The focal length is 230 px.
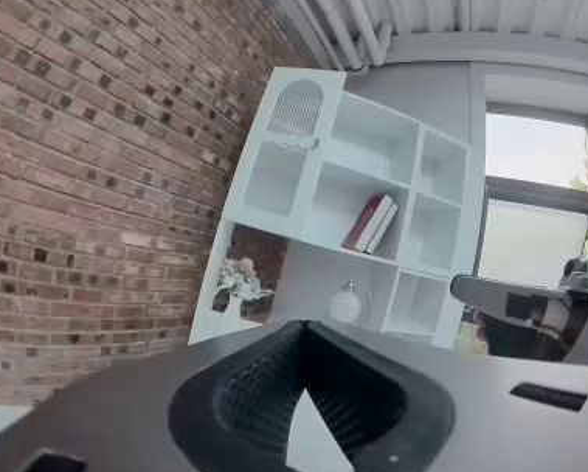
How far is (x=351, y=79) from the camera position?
160.0 centimetres

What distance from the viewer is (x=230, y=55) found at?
34.94 inches

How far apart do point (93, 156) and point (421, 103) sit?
1.793m

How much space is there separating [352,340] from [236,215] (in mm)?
764

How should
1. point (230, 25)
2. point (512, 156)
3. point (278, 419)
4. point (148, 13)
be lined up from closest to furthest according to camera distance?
point (278, 419) < point (148, 13) < point (230, 25) < point (512, 156)

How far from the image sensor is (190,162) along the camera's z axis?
907 mm

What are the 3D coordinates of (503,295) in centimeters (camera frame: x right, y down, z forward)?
(17.2, 5.6, 15.4)

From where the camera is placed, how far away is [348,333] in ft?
0.324

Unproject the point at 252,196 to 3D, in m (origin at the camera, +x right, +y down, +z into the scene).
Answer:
(-0.151, -0.140, 0.826)

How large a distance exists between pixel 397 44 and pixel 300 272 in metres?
1.833

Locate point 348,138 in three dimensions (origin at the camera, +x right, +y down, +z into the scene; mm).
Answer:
(278, -496, 1113)

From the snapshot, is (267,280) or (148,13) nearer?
(148,13)

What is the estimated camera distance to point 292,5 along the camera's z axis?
100.4cm

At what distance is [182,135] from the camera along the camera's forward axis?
2.770ft

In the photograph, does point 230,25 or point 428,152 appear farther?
point 428,152

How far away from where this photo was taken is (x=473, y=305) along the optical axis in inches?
6.92

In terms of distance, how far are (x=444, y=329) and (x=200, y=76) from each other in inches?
64.44

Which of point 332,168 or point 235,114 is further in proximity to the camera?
point 235,114

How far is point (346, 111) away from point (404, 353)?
1112 mm

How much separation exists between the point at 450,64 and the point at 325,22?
96.9 cm

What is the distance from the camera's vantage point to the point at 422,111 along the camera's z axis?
128.8cm

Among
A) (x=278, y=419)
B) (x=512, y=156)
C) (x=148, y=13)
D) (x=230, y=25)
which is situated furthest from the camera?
(x=512, y=156)

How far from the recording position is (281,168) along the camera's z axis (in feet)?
2.713
